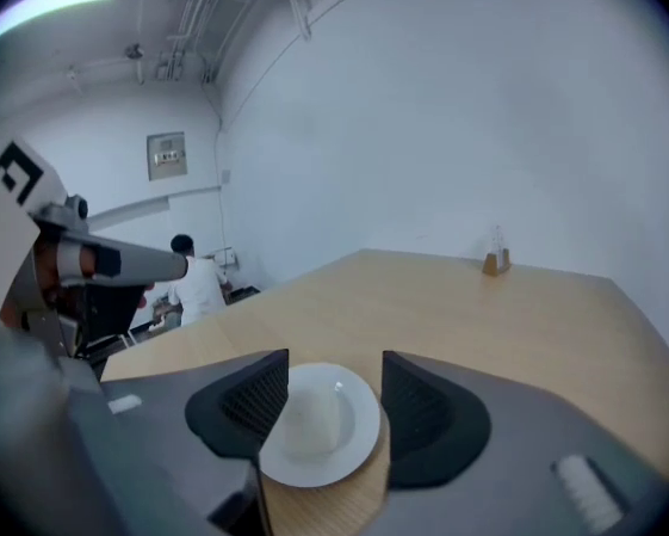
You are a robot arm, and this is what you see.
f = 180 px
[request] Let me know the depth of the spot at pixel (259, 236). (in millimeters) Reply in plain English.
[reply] The spot at pixel (259, 236) sits 1539 millimeters from the camera.
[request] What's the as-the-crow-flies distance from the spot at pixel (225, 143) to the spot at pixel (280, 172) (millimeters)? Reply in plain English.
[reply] distance from the spot at pixel (225, 143) to the spot at pixel (280, 172) is roughly 1181 millimeters
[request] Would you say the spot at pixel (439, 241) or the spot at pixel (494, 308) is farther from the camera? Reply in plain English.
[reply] As for the spot at pixel (439, 241) and the spot at pixel (494, 308), the farther away is the spot at pixel (439, 241).
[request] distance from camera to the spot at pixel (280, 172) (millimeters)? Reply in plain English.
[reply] The distance between the lens and the spot at pixel (280, 172) is 1066 millimeters.
